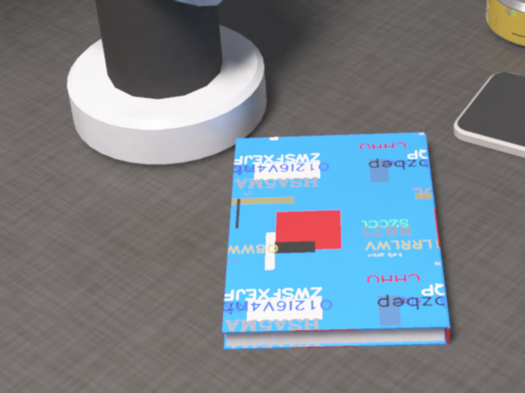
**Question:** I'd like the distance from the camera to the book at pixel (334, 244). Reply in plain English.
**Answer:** 72.2 cm from the camera.

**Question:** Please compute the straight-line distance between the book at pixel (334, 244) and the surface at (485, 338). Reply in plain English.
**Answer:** About 10.2 cm apart.

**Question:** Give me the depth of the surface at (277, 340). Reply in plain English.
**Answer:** Close to 67.7 cm.

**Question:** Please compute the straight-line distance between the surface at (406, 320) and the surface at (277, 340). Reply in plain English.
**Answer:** approx 6.8 cm

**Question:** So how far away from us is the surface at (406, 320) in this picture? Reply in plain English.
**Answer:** The surface at (406, 320) sits about 67.0 cm away.

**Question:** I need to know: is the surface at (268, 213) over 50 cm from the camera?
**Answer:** Yep.

